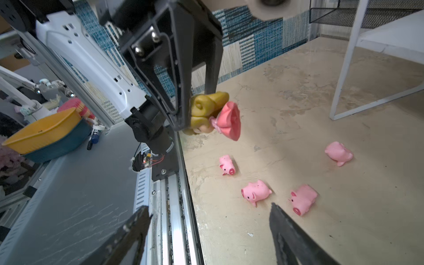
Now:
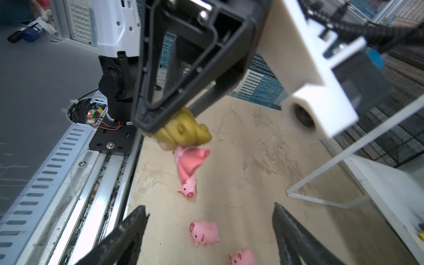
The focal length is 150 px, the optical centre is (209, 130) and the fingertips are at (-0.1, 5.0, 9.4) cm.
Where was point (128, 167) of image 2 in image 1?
[182, 179]
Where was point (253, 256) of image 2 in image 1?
[309, 188]
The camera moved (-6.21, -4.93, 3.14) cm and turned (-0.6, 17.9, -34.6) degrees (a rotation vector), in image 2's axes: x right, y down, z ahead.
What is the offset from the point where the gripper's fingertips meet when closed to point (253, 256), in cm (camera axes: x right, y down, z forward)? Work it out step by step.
In image 1: (309, 188)
Lens distortion: small, but non-square pixels can throw off triangulation
Estimated depth ≈ 23.7 cm
Right of the camera ≈ 7.0 cm
Down from the camera ≈ 18.8 cm
From the fingertips = (right, down, depth) − fingertips = (7.0, 18.8, 23.7) − (-0.1, 5.0, 9.4) = (7.1, 13.8, 14.3) cm
Would the fingertips close on that exact spot? no
